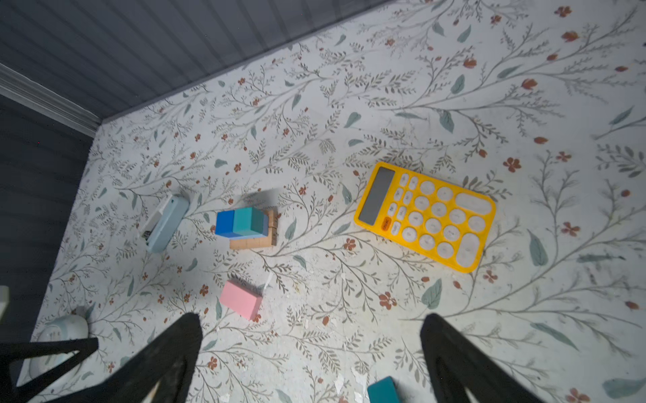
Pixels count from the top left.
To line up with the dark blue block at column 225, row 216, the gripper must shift left.
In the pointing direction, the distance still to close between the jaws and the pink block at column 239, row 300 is 6.4 inches.
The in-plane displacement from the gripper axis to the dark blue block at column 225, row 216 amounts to 4.6 inches left and 3.0 inches down.
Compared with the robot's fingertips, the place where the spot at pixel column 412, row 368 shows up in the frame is lower.
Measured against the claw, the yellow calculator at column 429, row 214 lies right.
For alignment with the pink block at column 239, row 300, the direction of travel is left.
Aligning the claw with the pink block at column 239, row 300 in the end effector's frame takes 3.9 inches left and 7.0 inches down.
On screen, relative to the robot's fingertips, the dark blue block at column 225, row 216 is higher.
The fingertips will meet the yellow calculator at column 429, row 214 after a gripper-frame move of 5.6 inches right, 1.9 inches down and 6.5 inches forward.
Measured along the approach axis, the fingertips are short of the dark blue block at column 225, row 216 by 8.3 inches.
